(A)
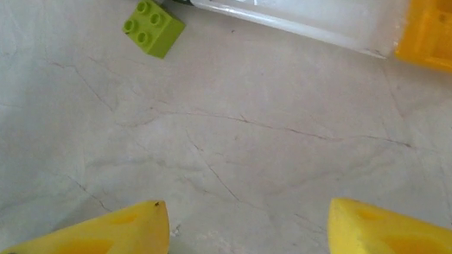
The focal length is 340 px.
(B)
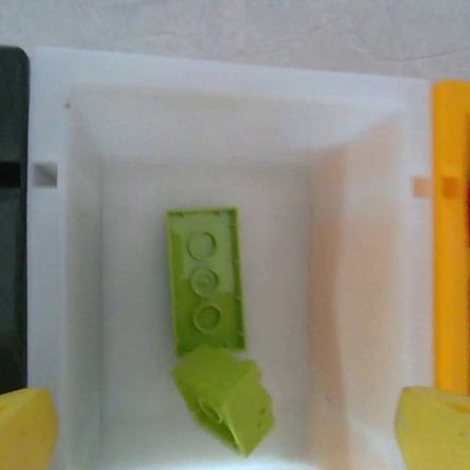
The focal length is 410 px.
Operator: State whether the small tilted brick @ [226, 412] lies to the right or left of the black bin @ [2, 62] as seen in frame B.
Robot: Right.
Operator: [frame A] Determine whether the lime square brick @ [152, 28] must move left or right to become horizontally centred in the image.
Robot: Right.
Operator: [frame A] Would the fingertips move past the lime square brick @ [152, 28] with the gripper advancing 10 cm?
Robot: No.
